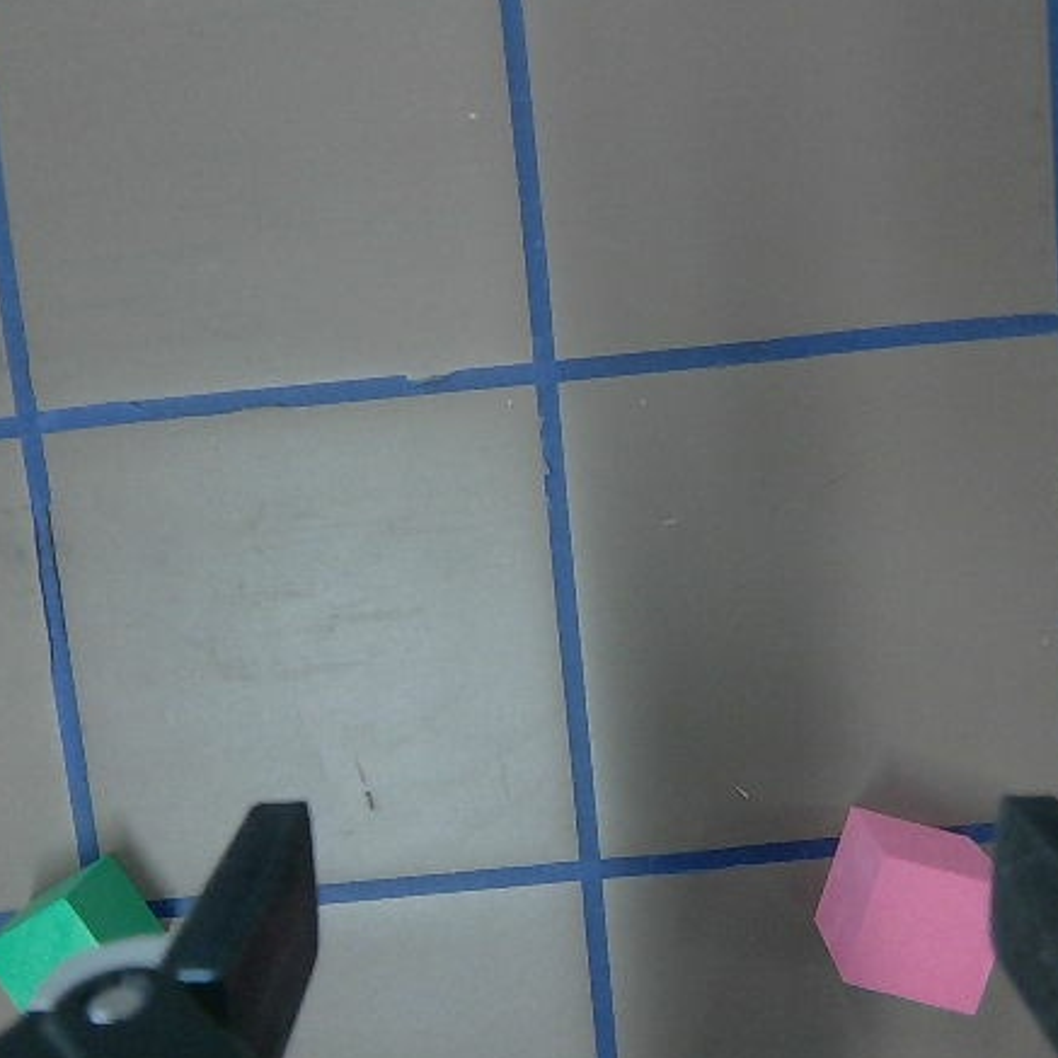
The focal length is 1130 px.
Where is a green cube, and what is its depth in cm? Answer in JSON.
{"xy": [98, 906], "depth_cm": 50.8}
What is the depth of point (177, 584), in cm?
52.1
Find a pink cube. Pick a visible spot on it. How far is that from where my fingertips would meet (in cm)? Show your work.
Where the fingertips would meet: at (653, 820), depth ≈ 15.9 cm
Pink cube: at (909, 887), depth ≈ 46.8 cm
Ahead = object depth − fingertip depth = 46.8 − 15.9 = 30.9 cm
Right of the fingertips ≈ 12.8 cm
Down from the fingertips ≈ 10.3 cm
Total distance = √(ahead² + right² + down²) = √(30.9² + 12.8² + 10.3²) = 35.0 cm
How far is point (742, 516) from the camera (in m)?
0.517
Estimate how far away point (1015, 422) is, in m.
0.513
